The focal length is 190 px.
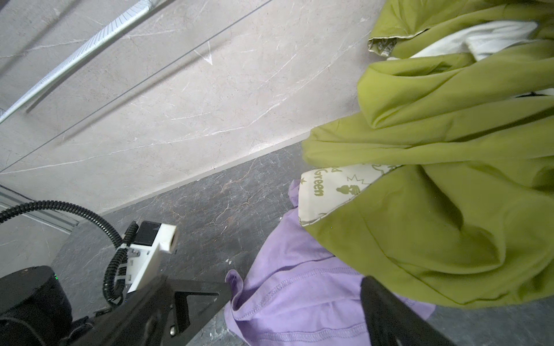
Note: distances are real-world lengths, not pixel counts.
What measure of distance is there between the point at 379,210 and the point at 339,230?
4.5 cm

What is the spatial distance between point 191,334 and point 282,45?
39.0 centimetres

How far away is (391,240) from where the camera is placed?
0.600 ft

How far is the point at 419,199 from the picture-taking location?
0.19 metres

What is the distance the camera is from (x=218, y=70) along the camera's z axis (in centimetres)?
35.4

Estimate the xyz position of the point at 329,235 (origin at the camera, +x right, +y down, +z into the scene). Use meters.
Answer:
(0.073, 0.067, 0.221)

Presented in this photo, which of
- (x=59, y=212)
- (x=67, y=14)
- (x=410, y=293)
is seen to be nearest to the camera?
(x=410, y=293)

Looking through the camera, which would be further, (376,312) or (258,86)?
(258,86)

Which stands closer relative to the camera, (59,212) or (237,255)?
(237,255)

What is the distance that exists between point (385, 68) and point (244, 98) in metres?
0.26

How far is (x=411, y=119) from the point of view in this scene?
0.18m

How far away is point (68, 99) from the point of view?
38.6 cm

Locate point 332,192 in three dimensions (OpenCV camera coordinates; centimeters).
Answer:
(8.0, 2.2, 23.4)

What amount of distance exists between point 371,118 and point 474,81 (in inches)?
3.01

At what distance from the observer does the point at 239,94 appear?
1.259 feet

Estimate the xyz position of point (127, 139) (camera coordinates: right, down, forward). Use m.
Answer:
(-0.326, -0.074, 0.455)

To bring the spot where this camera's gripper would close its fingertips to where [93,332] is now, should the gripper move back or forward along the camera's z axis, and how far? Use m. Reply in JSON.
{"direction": "back", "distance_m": 0.034}

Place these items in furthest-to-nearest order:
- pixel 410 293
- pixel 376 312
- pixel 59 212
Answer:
1. pixel 59 212
2. pixel 410 293
3. pixel 376 312

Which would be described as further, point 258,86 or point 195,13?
point 258,86

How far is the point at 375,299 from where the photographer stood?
82 mm

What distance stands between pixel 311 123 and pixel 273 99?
0.336 ft

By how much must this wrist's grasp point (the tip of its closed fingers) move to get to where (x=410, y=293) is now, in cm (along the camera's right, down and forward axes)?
(13.0, 5.0, 7.7)

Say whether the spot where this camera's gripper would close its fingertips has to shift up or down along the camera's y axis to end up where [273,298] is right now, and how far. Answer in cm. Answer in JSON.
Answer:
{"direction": "down", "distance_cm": 9.1}

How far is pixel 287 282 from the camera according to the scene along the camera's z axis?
23.5cm

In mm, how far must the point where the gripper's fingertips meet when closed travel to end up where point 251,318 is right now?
187

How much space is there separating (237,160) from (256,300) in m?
0.30

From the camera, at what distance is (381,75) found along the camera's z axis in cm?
18.9
